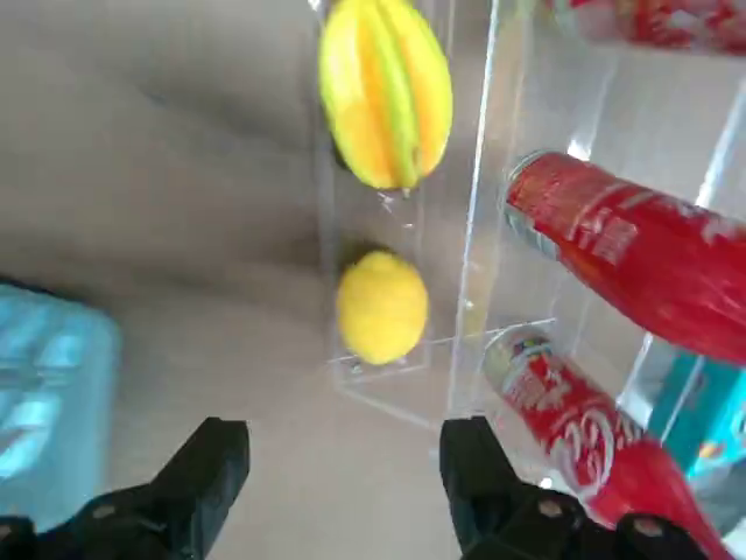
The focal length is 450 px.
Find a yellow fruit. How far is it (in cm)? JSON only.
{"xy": [385, 78], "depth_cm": 22.0}
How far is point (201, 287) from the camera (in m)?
0.313
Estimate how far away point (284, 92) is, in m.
0.268
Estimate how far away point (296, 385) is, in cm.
38.0
